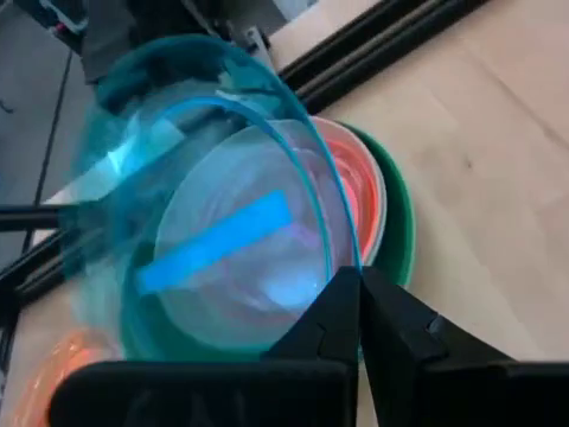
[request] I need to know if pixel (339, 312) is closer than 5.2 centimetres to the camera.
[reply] No
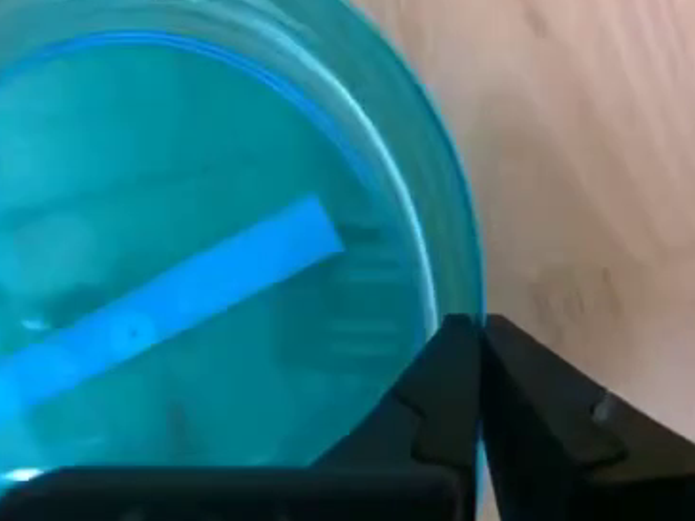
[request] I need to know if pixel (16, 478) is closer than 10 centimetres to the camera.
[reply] No
